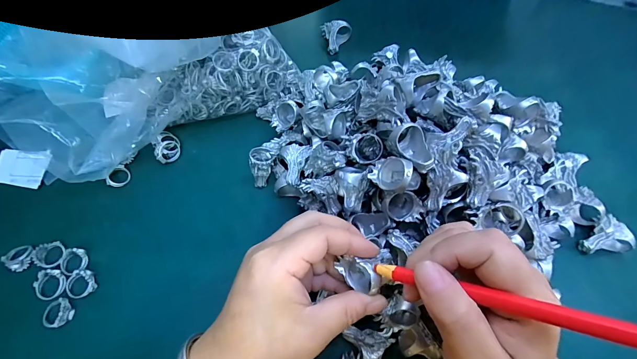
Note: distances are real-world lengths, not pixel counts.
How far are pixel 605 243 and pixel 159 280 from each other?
1.299 feet

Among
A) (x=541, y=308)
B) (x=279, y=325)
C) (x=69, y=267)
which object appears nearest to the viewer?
(x=541, y=308)

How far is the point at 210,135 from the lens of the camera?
0.34 m

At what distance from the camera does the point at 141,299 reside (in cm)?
26.2

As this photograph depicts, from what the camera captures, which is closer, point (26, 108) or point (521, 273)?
point (521, 273)

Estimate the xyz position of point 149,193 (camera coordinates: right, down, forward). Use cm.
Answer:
(-16.4, 1.3, 30.7)

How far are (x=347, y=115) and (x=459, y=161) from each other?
0.326 feet

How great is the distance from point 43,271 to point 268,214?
0.618 ft

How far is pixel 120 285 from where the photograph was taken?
267 mm

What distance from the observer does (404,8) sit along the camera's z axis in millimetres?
452

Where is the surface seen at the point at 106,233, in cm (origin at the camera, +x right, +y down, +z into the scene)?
(-19.1, 4.9, 28.5)

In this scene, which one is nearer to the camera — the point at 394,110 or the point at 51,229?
the point at 394,110

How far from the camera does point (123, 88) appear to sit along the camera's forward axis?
0.28 metres

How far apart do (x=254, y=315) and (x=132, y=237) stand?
178 mm

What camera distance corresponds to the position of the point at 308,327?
0.583 ft

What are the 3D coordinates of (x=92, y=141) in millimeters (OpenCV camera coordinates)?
(-196, -33, 274)

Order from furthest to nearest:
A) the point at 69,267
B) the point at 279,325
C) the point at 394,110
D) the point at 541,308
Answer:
the point at 69,267 → the point at 394,110 → the point at 279,325 → the point at 541,308

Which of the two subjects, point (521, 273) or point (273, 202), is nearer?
point (521, 273)

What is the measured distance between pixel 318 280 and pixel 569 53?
1.468ft

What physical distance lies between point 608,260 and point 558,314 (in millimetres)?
216

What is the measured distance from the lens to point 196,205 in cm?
30.5

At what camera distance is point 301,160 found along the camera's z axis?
280 millimetres

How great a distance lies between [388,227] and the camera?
9.89 inches
